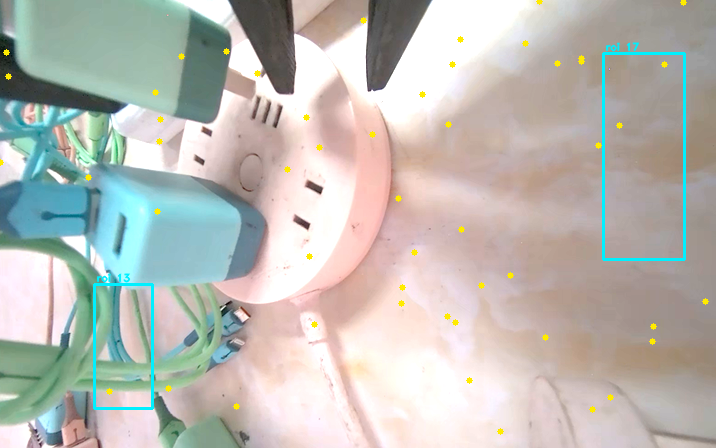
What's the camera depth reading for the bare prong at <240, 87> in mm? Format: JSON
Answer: {"answer_mm": 120}
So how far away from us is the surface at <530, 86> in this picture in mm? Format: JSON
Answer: {"answer_mm": 106}
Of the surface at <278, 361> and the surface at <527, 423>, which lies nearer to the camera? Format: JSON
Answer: {"answer": "surface at <527, 423>"}
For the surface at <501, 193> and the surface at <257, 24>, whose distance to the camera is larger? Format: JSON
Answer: {"answer": "surface at <501, 193>"}
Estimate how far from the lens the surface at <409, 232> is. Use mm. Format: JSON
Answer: {"answer_mm": 121}
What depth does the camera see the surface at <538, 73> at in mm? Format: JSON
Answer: {"answer_mm": 106}
